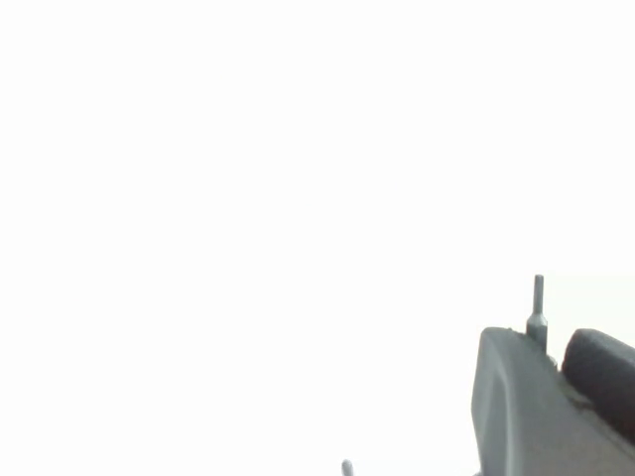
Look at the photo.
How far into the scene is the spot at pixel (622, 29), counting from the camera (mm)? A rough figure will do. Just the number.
435
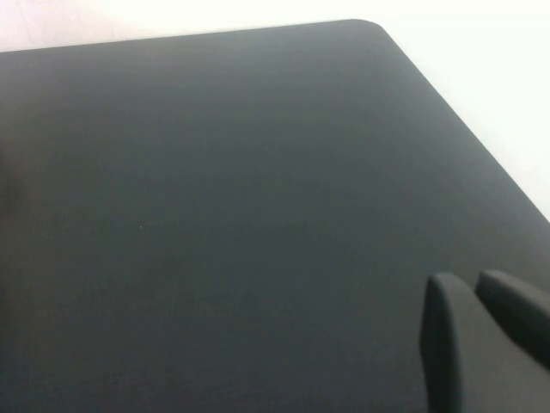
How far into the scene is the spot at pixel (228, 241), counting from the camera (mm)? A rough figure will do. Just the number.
332
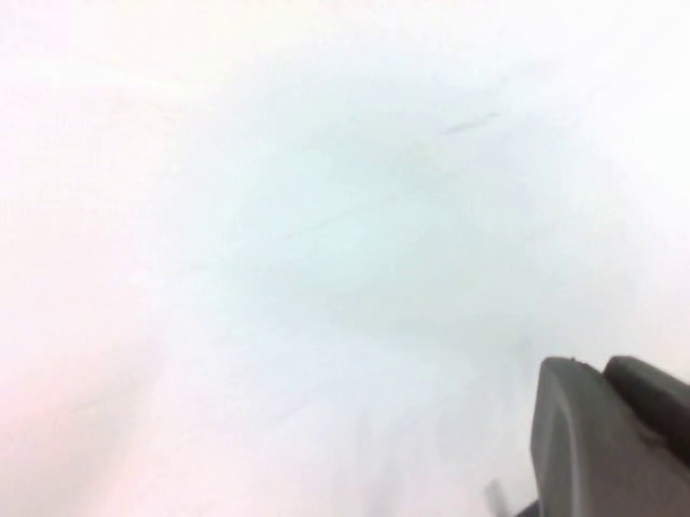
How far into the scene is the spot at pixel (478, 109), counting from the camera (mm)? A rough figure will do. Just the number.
287
